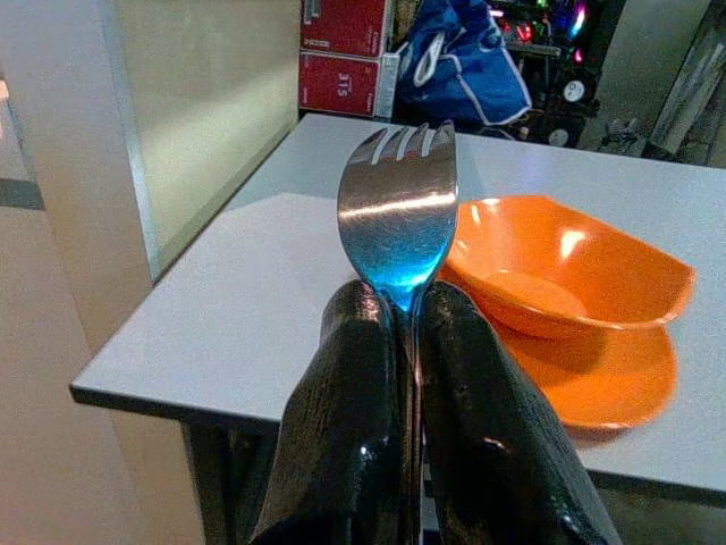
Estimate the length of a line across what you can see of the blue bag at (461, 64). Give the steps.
Physical size ≈ 21.6 cm
Edges: (402, 64), (513, 64)
Apparent size = 513 − 402 = 111 px
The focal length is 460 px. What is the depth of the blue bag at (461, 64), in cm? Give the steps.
Depth = focal length × physical size / apparent size = 460 × 21.6 / 111 = 89.5 cm
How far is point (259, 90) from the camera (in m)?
0.639
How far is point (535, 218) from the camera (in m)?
0.388
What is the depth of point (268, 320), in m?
0.325
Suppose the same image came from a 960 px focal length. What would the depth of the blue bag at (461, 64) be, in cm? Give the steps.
Depth = focal length × physical size / apparent size = 960 × 21.6 / 111 = 186.8 cm
